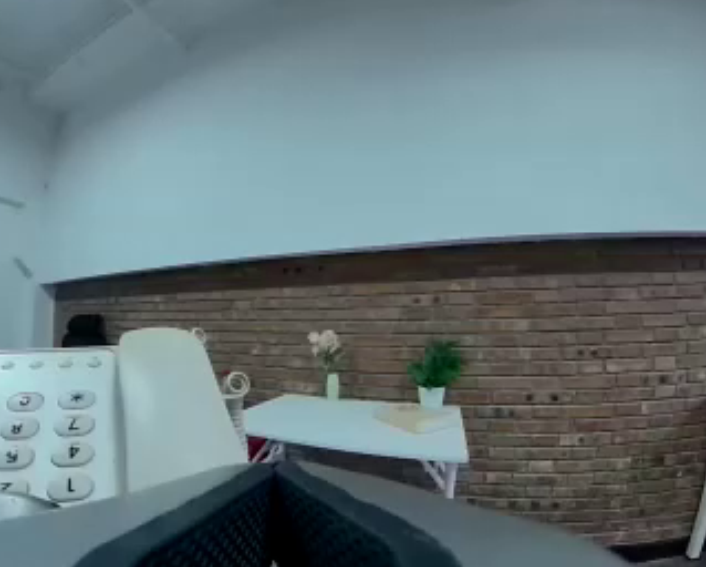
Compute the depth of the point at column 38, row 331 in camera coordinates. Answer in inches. Looks like 80.9 in.
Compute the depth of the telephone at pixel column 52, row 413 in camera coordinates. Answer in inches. Looks like 4.7 in.
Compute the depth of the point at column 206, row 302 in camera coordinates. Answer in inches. Looks like 68.7 in.
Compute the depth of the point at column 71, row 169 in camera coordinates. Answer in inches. Looks like 83.8 in.
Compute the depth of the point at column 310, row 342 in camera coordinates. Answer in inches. Looks like 56.1 in.
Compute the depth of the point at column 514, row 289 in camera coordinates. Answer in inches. Looks like 53.8 in.
